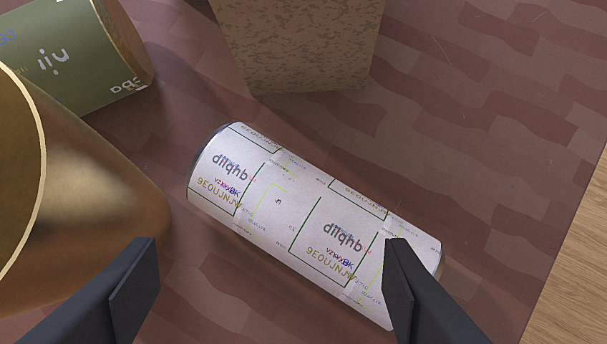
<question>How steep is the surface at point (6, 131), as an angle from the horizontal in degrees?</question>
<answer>about 83 degrees</answer>
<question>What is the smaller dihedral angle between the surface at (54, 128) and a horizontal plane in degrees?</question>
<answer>about 87 degrees</answer>
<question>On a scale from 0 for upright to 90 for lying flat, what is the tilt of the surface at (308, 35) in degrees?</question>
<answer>about 0 degrees</answer>
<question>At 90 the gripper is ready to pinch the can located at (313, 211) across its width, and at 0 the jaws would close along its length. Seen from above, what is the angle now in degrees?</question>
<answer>about 32 degrees</answer>
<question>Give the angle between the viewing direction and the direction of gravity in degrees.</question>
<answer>about 12 degrees</answer>
